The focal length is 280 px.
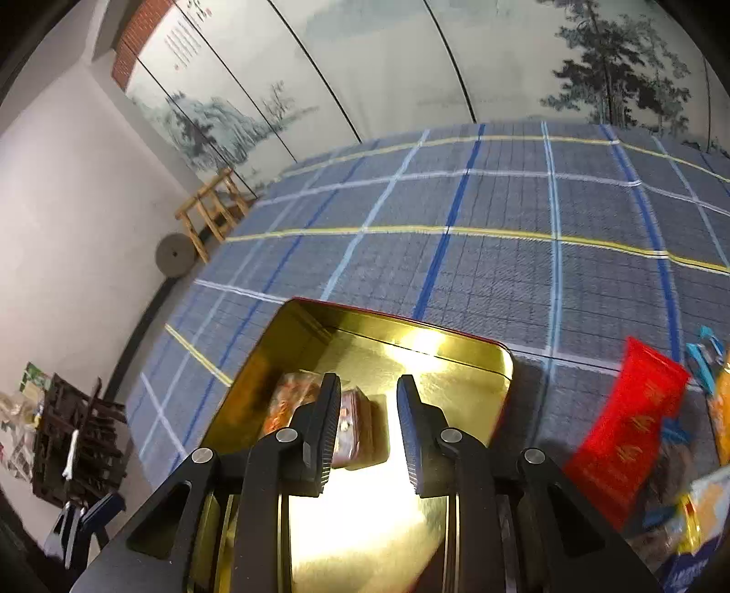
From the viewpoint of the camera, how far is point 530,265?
0.195 m

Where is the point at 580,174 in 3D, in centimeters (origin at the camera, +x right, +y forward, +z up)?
(23.8, 21.8, 14.9)

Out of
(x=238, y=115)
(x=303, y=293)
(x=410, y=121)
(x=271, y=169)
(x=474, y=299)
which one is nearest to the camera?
(x=474, y=299)

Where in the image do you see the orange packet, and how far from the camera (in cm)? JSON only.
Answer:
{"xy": [292, 397], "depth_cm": 19.8}

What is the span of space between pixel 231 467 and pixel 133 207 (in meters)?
3.188

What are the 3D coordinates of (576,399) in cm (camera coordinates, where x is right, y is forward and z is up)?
(12.7, 12.8, -5.5)

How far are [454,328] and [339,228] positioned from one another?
0.688ft

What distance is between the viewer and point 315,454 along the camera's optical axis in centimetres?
7.0

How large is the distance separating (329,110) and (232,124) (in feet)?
2.215

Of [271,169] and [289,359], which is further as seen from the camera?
[271,169]

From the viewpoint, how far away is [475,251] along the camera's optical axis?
0.227 m

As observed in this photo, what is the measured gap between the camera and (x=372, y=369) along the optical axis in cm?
20.6

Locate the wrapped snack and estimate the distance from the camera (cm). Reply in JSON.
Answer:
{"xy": [360, 424], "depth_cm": 16.2}

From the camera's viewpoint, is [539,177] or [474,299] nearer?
[474,299]

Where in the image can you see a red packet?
(629, 410)

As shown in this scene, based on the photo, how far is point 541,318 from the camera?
0.168 m

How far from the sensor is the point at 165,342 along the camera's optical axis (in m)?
0.412

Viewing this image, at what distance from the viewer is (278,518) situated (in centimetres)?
4.7

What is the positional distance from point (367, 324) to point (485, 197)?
0.623ft

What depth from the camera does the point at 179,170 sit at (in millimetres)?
2246

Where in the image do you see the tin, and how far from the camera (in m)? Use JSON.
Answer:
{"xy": [401, 324], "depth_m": 0.166}
